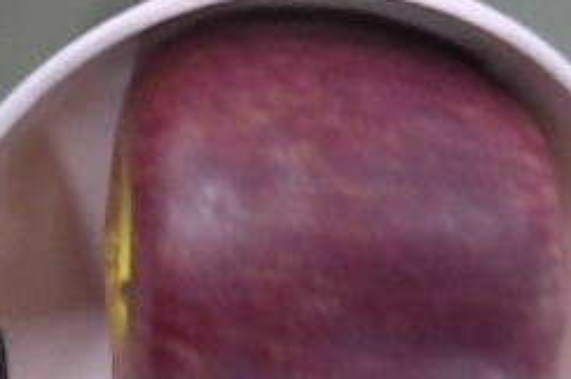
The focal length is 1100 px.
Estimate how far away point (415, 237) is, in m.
0.168
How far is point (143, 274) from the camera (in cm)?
16.7
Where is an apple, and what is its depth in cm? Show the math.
Position in the image: (338, 265)
Endpoints: (106, 256), (565, 256)
Span in the image = 565 - 106 = 459 px
Physical span ≈ 7.5 cm
Distance = focal length × physical span / span in the image = 1100 × 7.5 / 459 = 18.0 cm
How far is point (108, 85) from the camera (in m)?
0.204
